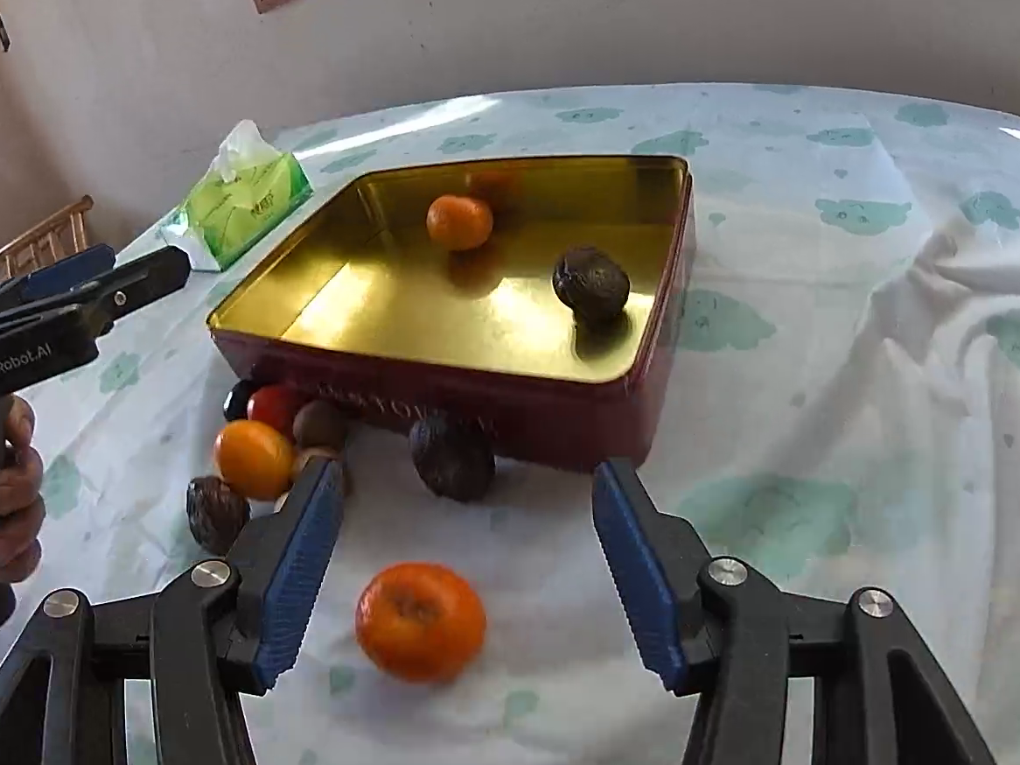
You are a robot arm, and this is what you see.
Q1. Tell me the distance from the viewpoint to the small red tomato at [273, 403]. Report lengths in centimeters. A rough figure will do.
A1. 25 centimeters.

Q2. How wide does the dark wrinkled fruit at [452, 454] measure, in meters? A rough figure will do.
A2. 0.03 meters.

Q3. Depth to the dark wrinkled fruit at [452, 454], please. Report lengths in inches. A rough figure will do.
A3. 8 inches.

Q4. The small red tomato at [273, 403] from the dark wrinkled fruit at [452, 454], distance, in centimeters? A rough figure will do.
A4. 10 centimeters.

